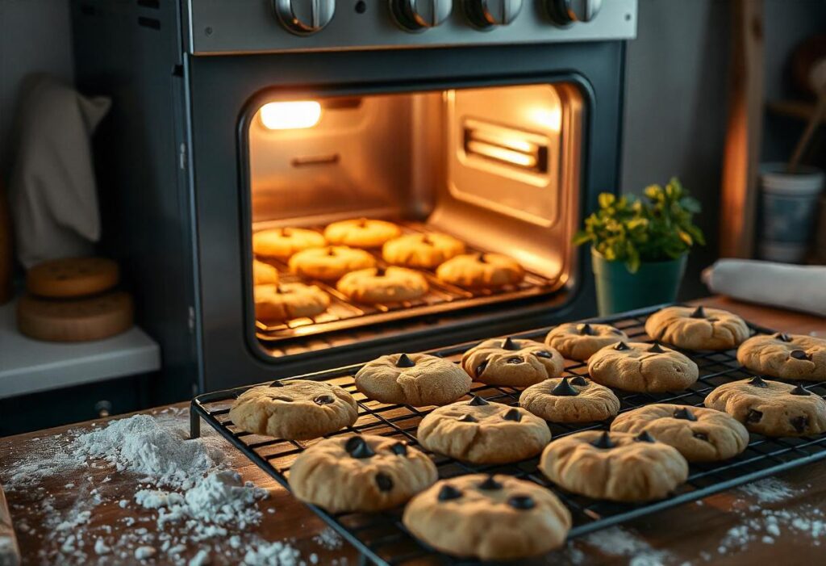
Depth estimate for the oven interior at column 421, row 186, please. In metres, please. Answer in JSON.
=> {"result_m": 1.62}
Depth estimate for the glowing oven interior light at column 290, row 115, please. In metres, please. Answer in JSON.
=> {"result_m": 1.49}
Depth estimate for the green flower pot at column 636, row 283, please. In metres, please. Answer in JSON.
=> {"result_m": 1.39}
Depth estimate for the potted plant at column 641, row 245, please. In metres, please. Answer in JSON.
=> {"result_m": 1.40}
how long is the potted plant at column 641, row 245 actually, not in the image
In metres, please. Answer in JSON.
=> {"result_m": 0.13}
